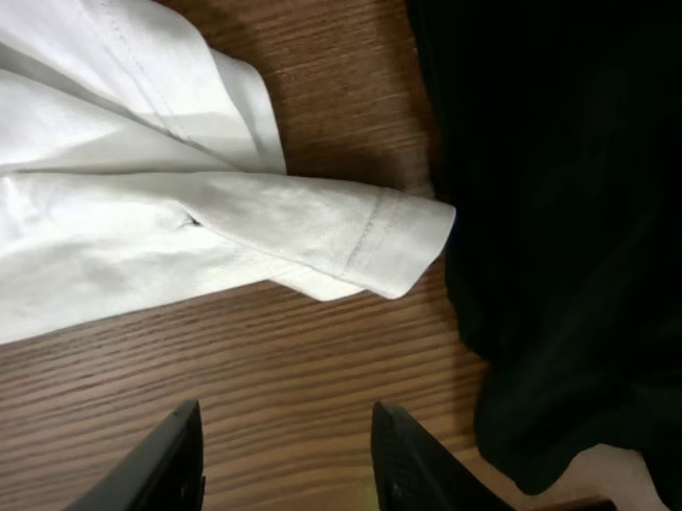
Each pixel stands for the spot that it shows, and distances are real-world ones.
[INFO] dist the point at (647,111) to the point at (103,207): 16.9 centimeters
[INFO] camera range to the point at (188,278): 16.2 centimeters
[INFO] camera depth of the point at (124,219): 14.1 centimeters
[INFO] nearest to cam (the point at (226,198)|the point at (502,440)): the point at (226,198)
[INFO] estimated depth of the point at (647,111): 14.7 centimeters
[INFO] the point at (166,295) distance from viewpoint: 16.4 centimeters
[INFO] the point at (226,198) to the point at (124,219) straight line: 3.5 centimeters
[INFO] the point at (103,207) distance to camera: 13.8 centimeters
